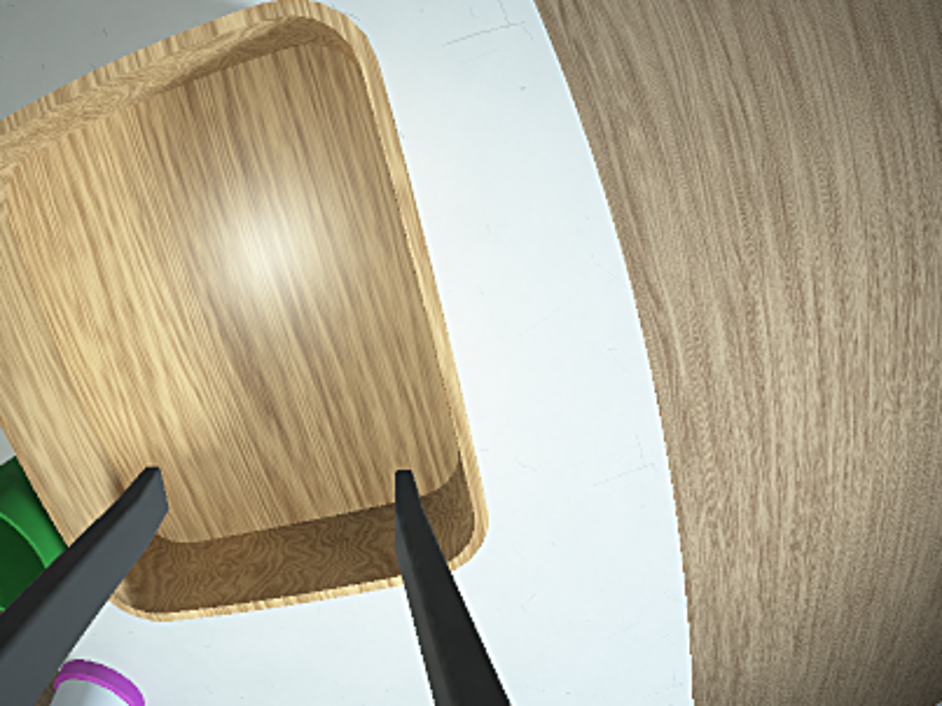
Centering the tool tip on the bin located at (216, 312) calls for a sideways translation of 7 cm to the left.
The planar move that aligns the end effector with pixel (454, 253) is 7 cm to the right and 3 cm up.
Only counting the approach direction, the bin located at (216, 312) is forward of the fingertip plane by 18 cm.
